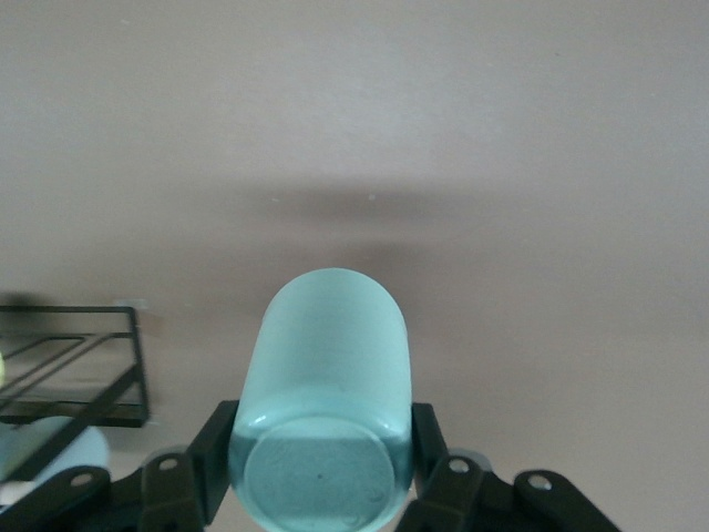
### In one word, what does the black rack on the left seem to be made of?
Metal

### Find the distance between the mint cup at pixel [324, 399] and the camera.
The mint cup at pixel [324, 399] sits about 4.8 in away.

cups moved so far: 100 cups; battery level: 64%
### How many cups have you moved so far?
I have moved 100 cups so far.

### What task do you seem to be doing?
Handling cups near a rack

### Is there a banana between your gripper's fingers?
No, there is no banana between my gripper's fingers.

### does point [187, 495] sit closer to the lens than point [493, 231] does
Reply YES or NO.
YES

